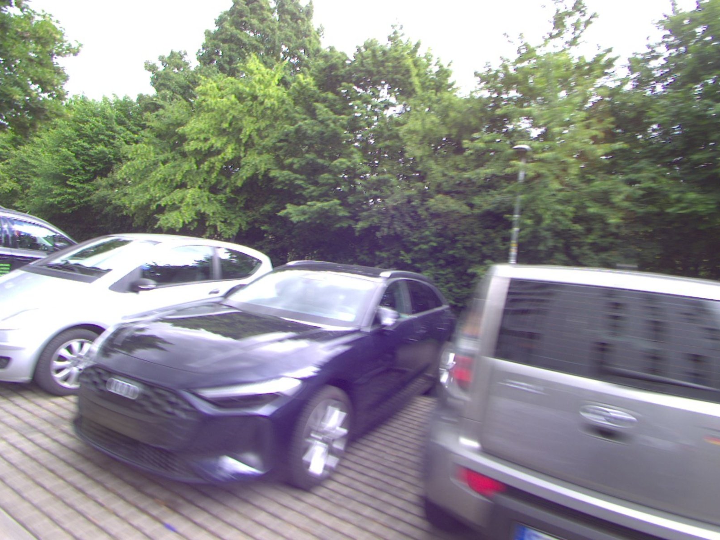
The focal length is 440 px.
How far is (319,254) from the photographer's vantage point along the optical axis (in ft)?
46.1

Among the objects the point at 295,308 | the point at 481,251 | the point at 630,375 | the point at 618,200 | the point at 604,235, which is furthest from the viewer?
the point at 481,251

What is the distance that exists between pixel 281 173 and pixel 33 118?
229 inches

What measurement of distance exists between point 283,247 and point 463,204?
21.6 feet

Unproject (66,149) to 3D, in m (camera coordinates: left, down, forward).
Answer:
(12.75, -5.04, 19.45)

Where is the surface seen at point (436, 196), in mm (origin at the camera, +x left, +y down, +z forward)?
(-1895, -1753, 11077)

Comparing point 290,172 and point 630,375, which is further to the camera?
point 290,172

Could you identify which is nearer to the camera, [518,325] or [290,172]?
[518,325]

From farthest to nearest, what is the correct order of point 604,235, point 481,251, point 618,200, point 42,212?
point 42,212, point 481,251, point 604,235, point 618,200

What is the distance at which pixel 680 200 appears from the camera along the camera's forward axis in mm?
7659

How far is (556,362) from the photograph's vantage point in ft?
7.64

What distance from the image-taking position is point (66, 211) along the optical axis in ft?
61.2

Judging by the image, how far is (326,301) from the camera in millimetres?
5146

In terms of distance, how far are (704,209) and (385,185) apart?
6.60 metres

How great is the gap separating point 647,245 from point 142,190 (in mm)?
14093

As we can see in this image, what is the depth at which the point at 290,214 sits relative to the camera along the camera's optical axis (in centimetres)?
1170

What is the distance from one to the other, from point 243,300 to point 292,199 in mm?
9740

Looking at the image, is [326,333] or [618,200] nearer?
[326,333]

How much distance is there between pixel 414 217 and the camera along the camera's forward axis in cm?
1110

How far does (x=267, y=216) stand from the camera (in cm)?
1431

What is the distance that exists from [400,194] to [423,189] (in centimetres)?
59

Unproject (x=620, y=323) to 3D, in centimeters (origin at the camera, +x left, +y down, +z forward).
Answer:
(-121, 24, 205)

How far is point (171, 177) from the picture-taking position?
45.6ft
